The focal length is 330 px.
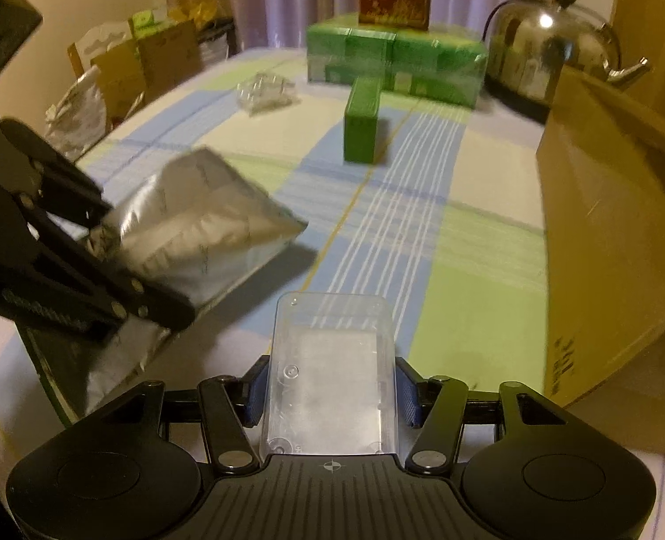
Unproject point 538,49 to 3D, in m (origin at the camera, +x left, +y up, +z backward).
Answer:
(-0.316, 0.344, -0.349)

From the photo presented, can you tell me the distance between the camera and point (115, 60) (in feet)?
2.639

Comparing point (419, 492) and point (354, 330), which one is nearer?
point (419, 492)

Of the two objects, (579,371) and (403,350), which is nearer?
(579,371)

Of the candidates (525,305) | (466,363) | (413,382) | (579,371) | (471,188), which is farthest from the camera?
(471,188)

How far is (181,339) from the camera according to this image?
190mm

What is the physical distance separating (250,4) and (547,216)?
1.630 m

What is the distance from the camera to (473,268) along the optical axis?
0.226 m

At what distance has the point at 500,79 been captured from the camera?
42.5cm

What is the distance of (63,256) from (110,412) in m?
0.065

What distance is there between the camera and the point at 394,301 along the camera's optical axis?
0.684 feet

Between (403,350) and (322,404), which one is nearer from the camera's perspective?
(322,404)

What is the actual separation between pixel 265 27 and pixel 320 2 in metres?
0.316

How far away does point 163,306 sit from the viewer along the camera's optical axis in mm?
143

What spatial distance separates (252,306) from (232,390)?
0.376 ft

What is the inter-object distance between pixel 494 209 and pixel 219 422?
0.281 meters

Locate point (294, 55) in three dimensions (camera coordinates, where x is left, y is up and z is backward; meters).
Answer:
(0.079, 0.453, -0.589)

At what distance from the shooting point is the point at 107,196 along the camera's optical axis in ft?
0.974

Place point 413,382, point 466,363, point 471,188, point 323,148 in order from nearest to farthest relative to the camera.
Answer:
1. point 413,382
2. point 466,363
3. point 471,188
4. point 323,148

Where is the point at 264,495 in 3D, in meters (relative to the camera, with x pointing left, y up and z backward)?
(0.012, -0.038, -0.046)

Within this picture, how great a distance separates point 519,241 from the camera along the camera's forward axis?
0.246 meters

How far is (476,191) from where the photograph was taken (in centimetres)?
28.7

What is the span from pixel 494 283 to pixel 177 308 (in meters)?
0.204
